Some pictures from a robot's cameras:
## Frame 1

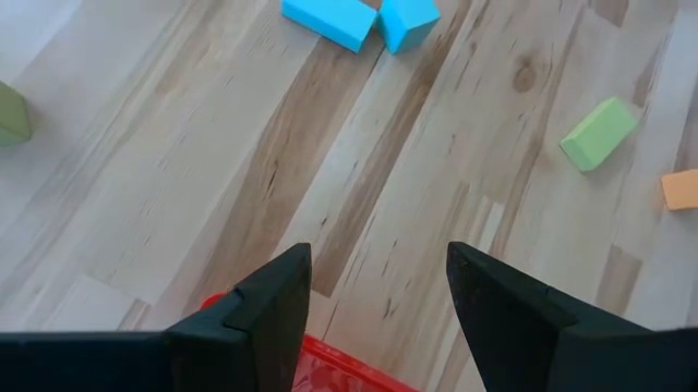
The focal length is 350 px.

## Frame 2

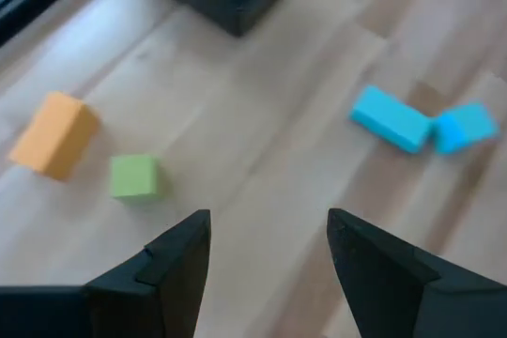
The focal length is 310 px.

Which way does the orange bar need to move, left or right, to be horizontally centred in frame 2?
right
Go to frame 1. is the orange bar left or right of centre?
right
